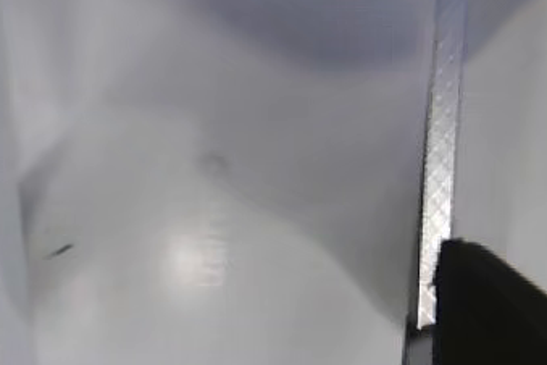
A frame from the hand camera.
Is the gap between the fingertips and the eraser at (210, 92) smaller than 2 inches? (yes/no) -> Yes.
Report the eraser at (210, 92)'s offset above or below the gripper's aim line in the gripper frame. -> 1.0 inches up.
